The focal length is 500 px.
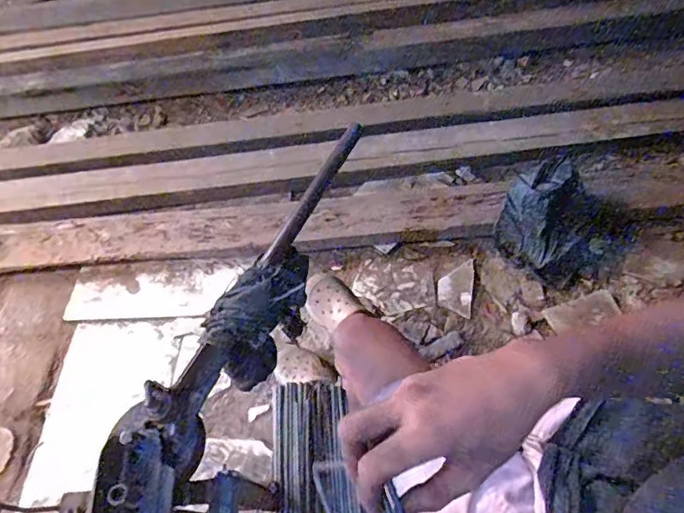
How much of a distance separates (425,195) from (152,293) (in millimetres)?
846

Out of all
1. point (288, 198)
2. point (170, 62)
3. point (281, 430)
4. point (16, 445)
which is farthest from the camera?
point (170, 62)

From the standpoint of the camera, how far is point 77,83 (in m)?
1.852

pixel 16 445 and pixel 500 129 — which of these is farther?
pixel 500 129

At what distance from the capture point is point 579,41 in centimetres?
173.3

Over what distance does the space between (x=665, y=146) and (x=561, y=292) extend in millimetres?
634

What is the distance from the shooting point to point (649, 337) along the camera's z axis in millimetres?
1273

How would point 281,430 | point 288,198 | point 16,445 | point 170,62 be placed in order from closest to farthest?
point 281,430
point 16,445
point 288,198
point 170,62

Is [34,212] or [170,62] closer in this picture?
[34,212]

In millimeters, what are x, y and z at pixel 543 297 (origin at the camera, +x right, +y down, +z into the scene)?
(552, 111, 1347)

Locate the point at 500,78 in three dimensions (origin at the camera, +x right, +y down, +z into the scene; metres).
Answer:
(0.622, -0.699, 1.941)

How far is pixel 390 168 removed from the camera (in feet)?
5.170

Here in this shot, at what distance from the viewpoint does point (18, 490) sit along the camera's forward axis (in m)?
1.237

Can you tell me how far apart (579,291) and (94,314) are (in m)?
1.363

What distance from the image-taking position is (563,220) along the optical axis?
137.3 centimetres

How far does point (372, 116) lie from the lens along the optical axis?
1801 mm

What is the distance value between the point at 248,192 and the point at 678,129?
4.535 feet

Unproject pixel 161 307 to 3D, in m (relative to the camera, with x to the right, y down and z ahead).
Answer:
(-0.508, 0.143, 1.426)

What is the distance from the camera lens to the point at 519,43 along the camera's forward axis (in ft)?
5.910

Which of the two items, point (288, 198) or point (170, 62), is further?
point (170, 62)

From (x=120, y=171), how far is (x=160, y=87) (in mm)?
436

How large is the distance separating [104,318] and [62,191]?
1.522 ft

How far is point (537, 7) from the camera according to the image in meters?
1.759
